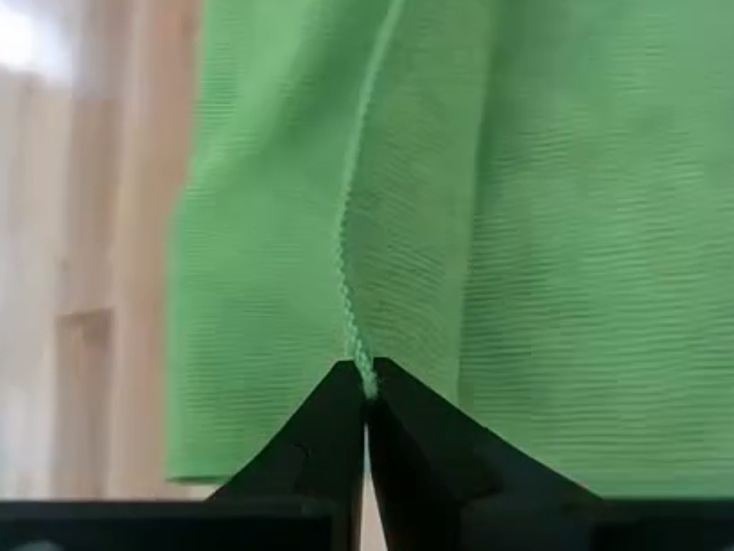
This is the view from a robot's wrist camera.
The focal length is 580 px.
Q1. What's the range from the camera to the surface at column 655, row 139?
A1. 0.158 m

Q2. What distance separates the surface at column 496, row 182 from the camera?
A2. 0.169 m

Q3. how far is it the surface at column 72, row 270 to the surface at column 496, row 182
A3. 0.189 m

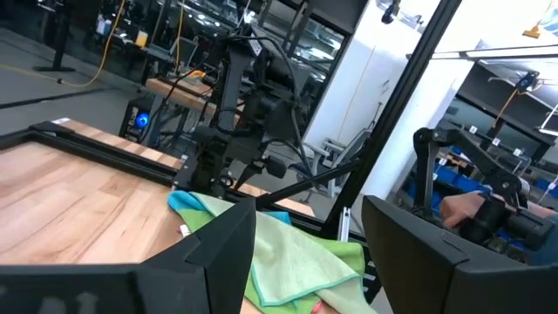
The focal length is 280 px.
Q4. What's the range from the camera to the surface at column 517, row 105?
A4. 4.618 m

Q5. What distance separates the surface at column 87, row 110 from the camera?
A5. 2.833 m

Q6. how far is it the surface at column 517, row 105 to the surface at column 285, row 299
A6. 5.799 m

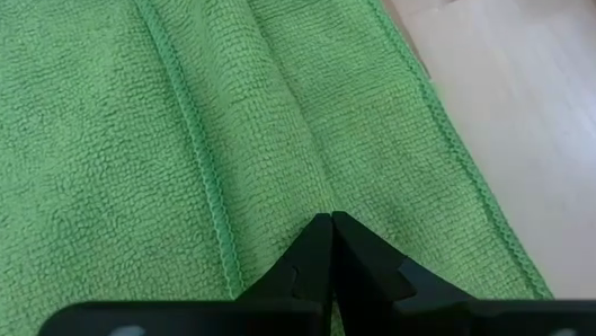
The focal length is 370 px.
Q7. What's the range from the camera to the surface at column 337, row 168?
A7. 0.120 m

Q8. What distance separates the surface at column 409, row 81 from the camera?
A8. 0.128 m

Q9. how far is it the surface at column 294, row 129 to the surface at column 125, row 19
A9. 0.073 m

